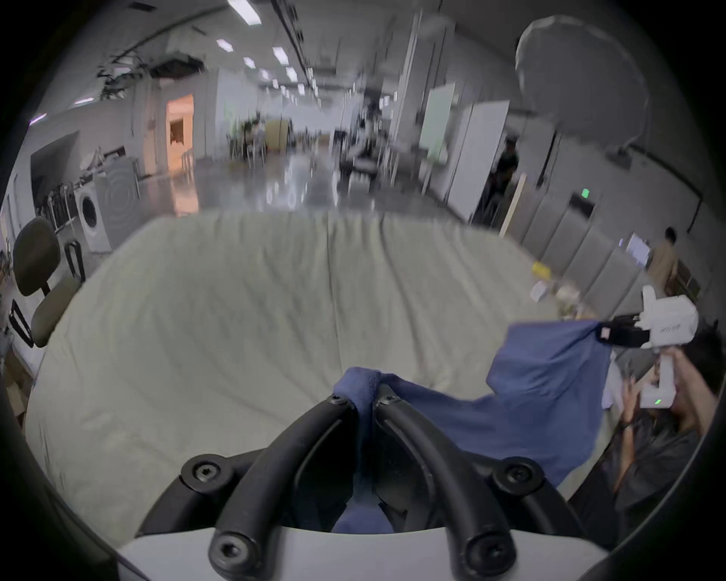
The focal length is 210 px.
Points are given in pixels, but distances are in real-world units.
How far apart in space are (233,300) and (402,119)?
5871 mm

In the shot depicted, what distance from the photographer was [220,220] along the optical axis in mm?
685

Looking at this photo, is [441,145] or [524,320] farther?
[441,145]

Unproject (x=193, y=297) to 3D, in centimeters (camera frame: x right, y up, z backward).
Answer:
(-38.5, -1.4, -38.9)

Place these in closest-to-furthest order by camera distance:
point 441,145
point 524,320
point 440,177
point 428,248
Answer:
point 524,320
point 428,248
point 441,145
point 440,177

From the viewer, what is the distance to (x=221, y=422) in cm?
23.1

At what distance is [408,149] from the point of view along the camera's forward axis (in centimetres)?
331.0

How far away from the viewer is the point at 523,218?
958 mm

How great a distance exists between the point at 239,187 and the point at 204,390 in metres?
3.54

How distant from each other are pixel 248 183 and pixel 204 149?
3.61 metres

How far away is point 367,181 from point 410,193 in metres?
0.94

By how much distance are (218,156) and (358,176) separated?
4671 mm

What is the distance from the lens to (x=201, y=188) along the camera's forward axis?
2.77 meters

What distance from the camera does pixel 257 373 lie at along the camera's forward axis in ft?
1.01

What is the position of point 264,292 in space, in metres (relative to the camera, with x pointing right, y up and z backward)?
(-0.218, -0.003, -0.445)

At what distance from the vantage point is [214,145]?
4.20 metres

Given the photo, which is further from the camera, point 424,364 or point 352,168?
point 352,168

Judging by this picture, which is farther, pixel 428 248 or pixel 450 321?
pixel 428 248

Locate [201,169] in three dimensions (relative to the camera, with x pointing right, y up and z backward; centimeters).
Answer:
(-409.6, 309.2, -384.4)

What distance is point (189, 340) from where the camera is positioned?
1.026 ft

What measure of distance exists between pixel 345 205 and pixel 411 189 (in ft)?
6.38

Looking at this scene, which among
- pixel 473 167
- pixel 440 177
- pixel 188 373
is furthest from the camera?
pixel 440 177

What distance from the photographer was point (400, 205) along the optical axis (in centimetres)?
287.1
